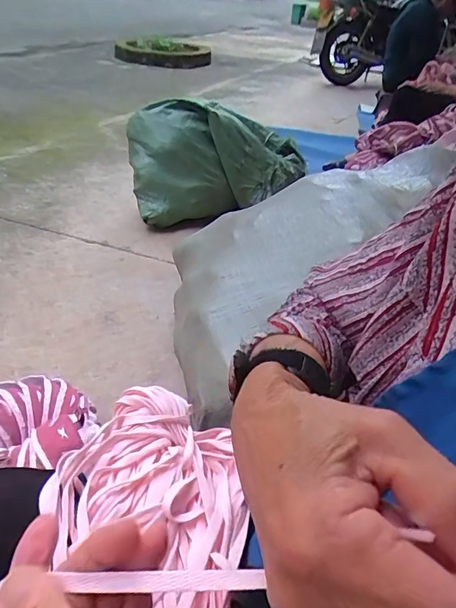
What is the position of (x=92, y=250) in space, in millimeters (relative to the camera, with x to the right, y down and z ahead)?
(-483, -191, 1548)

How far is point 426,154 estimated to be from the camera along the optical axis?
1.012 m

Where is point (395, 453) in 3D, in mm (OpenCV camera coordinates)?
(58, 51, 149)

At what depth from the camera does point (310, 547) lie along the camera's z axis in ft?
0.420

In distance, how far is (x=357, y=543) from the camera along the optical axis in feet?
0.417

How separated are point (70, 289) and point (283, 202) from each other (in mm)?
713

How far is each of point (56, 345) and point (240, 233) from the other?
22.60 inches

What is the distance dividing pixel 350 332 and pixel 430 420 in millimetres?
107

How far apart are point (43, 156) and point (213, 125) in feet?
4.900

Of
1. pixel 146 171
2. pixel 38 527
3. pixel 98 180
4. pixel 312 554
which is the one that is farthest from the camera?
pixel 98 180

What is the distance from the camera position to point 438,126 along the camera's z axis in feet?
5.960

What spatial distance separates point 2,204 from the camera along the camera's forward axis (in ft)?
5.900

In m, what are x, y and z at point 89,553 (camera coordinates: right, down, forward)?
(-0.065, 0.117, 0.203)

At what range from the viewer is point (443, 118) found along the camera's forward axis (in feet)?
5.983

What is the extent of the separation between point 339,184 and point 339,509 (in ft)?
3.117

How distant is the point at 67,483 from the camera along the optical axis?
1.036 feet

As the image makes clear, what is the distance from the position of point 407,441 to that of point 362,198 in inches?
32.81

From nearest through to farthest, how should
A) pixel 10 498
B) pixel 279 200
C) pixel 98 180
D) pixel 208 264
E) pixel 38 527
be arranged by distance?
pixel 38 527
pixel 10 498
pixel 208 264
pixel 279 200
pixel 98 180

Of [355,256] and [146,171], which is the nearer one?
[355,256]

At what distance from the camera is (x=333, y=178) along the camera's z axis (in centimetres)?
103.6

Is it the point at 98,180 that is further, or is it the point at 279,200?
the point at 98,180

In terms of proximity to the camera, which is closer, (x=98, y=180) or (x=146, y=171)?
(x=146, y=171)

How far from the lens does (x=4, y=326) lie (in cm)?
116.8
